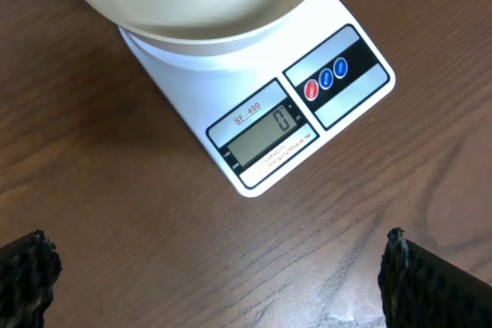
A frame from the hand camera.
**Quick one: lateral offset from the jaws to the scale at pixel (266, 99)?**
right 0.033 m

**Suppose you drive the end effector forward by 0.1 m. Would you still come up short of the scale?**
yes

